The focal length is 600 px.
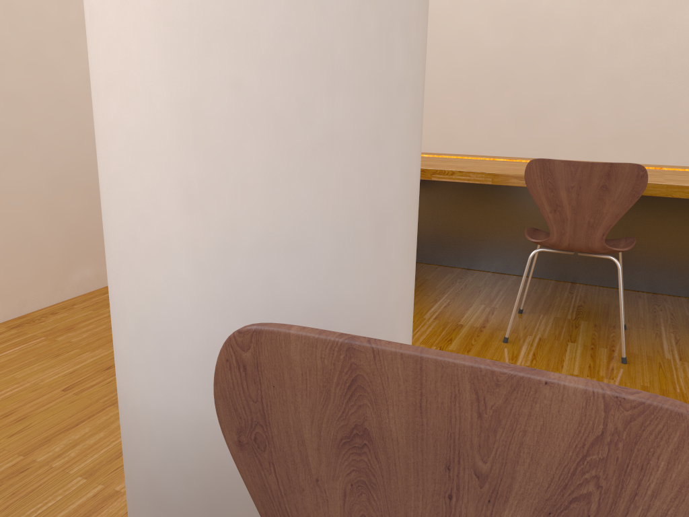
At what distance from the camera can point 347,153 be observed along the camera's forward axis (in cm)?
64

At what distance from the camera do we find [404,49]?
2.20 feet

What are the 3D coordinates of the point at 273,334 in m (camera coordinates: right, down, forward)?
(-0.06, 0.06, 0.49)

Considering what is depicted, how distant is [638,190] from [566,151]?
278 centimetres

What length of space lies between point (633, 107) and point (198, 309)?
445 cm

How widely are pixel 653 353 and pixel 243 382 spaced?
2.08 meters

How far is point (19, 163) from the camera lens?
7.67ft

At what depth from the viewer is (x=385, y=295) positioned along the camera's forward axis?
28.7 inches

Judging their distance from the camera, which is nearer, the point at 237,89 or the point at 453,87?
the point at 237,89

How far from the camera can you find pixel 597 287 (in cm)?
295

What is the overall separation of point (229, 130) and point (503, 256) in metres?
2.71

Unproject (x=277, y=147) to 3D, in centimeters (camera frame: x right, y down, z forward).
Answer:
(-7, -11, 61)

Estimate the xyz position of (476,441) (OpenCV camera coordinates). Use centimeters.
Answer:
(10, 13, 44)

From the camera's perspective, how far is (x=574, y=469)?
404mm

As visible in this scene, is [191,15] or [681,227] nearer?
[191,15]

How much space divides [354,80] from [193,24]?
169mm

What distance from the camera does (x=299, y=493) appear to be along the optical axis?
19.4 inches

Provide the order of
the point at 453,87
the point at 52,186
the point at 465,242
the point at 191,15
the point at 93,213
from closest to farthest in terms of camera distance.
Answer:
the point at 191,15 < the point at 52,186 < the point at 93,213 < the point at 465,242 < the point at 453,87

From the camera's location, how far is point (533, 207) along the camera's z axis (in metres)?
3.02

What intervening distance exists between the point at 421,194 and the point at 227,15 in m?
2.73

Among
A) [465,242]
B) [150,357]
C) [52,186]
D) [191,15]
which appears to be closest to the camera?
[191,15]

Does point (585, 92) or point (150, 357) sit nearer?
point (150, 357)

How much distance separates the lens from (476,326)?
2405mm
